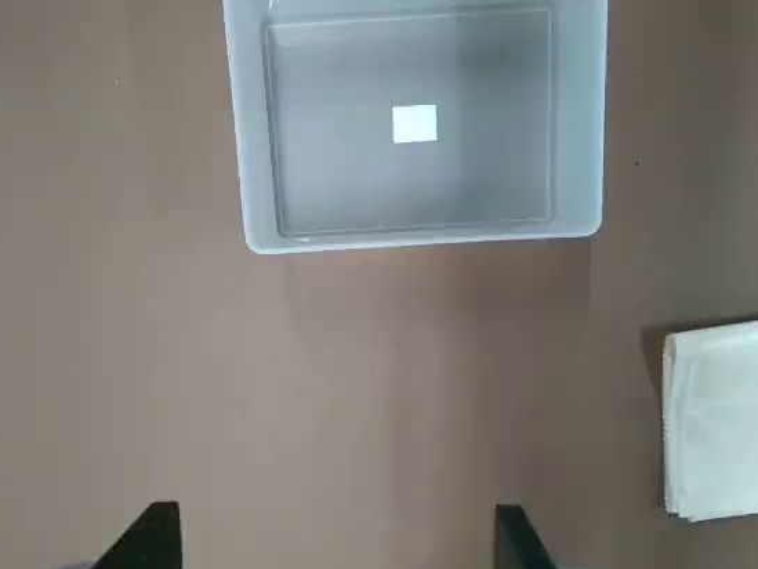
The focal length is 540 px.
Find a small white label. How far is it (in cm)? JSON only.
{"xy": [414, 123], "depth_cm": 55.9}
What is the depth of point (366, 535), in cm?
64.3
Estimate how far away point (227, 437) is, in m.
0.62
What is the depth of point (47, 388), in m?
0.62
